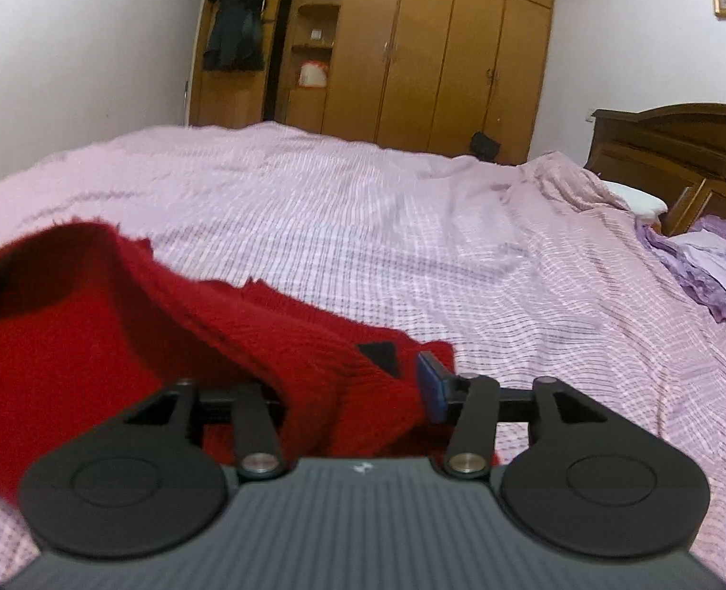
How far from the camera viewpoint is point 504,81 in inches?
86.32

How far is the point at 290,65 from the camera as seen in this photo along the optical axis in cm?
260.2

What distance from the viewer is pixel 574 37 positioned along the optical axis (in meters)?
1.632

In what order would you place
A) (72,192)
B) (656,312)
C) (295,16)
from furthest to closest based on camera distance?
(295,16) → (72,192) → (656,312)

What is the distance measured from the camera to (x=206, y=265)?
322 mm

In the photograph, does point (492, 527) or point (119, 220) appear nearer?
point (492, 527)

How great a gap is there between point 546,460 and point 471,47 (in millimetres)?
2856

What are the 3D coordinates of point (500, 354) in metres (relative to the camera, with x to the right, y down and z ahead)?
(0.112, 0.049, 0.272)

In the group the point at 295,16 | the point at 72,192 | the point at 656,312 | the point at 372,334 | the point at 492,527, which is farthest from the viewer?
the point at 295,16

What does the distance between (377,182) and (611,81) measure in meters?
1.795

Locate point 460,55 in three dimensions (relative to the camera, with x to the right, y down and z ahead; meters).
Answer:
(0.724, -1.768, 2.116)

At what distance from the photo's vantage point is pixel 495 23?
1.949 metres

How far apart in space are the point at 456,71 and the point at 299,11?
5.027ft

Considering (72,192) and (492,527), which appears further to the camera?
(72,192)

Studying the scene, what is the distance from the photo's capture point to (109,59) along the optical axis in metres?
1.540

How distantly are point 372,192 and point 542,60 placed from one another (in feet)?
8.510

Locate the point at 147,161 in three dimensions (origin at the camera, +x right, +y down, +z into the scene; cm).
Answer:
(-48.1, -29.0, 64.2)

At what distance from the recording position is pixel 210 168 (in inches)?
25.81

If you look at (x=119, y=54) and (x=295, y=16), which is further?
(x=295, y=16)

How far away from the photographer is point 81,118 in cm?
152.6

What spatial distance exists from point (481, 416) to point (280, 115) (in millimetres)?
3197

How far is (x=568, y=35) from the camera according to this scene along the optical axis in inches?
66.84

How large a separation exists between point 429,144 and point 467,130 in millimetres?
321
